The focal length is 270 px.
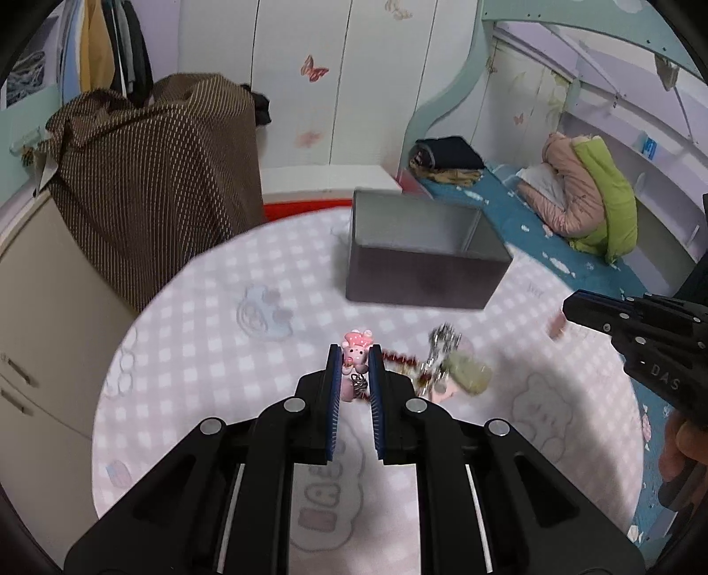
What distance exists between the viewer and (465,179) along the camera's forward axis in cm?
114.7

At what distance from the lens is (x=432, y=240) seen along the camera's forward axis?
303 millimetres

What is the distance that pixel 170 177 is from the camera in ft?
1.406

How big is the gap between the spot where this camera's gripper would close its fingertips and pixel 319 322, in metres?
0.101

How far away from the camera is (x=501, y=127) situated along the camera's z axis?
1240mm

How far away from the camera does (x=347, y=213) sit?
35.0cm

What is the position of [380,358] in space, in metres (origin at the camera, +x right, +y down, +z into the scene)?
(0.011, 0.031, 0.110)

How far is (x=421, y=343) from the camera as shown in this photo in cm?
22.2

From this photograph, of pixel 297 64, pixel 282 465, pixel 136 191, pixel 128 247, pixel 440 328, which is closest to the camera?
pixel 282 465

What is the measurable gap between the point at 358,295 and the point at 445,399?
115mm

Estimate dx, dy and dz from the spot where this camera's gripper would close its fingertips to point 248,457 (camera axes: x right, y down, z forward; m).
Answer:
(-0.027, 0.009, -0.076)

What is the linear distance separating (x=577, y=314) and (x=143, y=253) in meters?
0.817

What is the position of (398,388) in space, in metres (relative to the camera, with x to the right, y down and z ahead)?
(0.015, 0.037, 0.090)

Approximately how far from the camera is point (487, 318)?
0.248 metres

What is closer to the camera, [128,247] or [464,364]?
[464,364]

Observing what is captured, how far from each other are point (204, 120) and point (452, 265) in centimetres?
57.1

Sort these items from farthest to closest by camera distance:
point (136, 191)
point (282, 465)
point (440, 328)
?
1. point (136, 191)
2. point (440, 328)
3. point (282, 465)

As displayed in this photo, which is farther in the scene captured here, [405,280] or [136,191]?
[136,191]

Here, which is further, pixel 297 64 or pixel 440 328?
pixel 297 64

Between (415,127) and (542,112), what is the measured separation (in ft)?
3.139

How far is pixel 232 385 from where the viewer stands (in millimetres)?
177

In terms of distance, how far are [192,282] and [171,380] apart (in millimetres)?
107

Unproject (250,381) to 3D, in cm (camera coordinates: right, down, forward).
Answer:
(-7.7, 7.2, 18.2)

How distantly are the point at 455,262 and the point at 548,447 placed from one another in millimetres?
182

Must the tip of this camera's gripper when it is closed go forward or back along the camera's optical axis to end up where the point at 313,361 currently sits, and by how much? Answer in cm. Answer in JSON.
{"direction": "forward", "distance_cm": 7.0}

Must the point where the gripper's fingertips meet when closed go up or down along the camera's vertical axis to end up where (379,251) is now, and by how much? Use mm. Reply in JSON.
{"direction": "up", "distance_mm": 60}

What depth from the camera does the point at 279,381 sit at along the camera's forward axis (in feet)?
0.609
